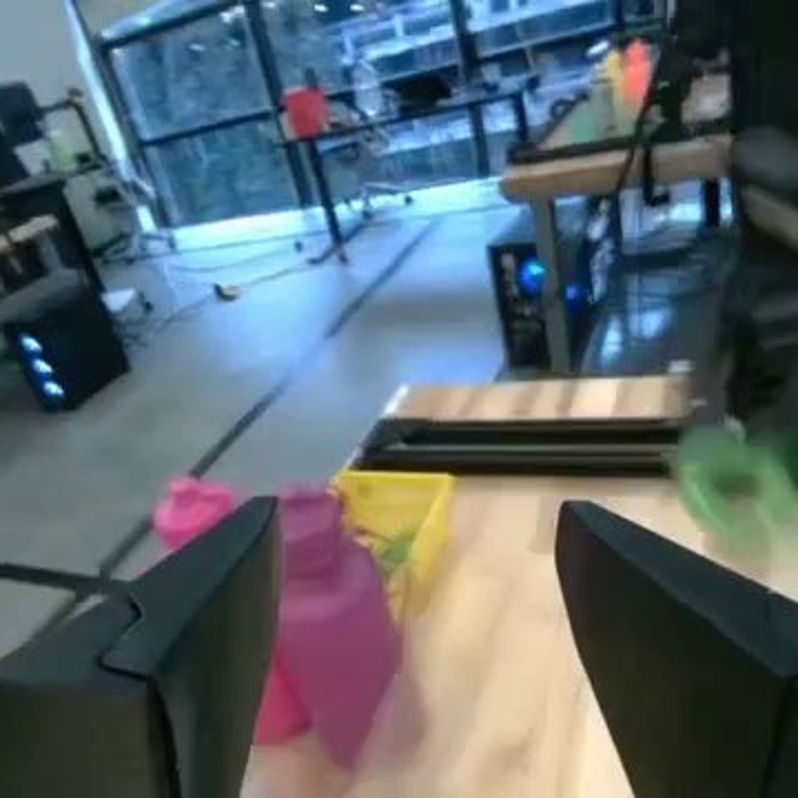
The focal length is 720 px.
Suppose the image is mirrored so that its top and bottom trade places. Is the magenta bottle seen at (198, 502) then on the left or right side? Return JSON.
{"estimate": "left"}

Without any mirroring error, which side of the gripper does the magenta bottle seen at (198, 502) show up on in the camera image, left or right? Return JSON.
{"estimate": "left"}

With y pointing up, when moving the mouse from the purple bottle seen at (342, 646) to the magenta bottle seen at (198, 502), is the vertical offset negative or positive? Return JSON.
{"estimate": "positive"}

